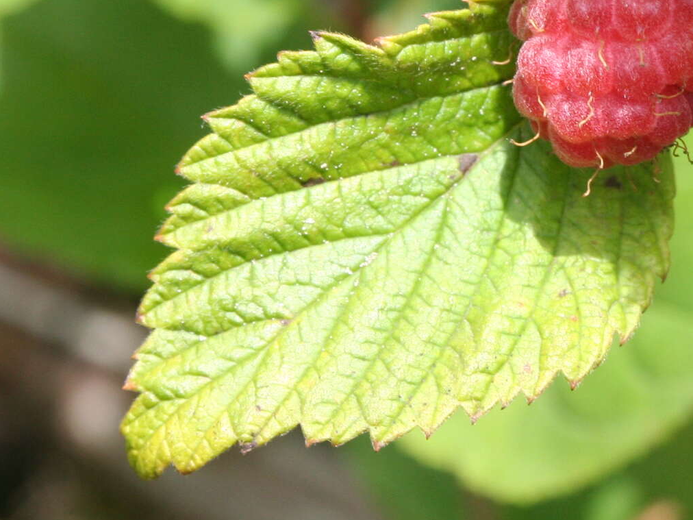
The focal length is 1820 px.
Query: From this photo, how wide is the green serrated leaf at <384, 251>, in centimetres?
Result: Around 2.4 centimetres, I'd say.
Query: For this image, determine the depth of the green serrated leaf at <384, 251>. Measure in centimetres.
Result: About 11.4 centimetres.
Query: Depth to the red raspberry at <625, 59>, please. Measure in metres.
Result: It's about 0.106 metres away.
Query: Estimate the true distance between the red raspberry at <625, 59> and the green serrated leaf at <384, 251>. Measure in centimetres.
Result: approx 2.1 centimetres
